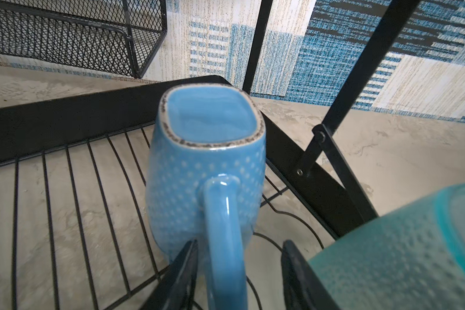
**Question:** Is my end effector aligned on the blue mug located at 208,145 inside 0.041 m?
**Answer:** No

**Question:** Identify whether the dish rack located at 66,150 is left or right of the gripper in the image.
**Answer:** Left

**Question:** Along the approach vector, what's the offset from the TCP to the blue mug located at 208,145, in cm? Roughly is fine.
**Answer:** Around 1 cm

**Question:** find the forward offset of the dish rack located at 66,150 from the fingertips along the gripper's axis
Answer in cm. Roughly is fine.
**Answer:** Around 11 cm

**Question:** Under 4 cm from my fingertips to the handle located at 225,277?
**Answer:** Yes

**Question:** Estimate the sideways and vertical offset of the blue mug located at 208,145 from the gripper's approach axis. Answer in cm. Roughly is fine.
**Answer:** Left 1 cm, up 5 cm

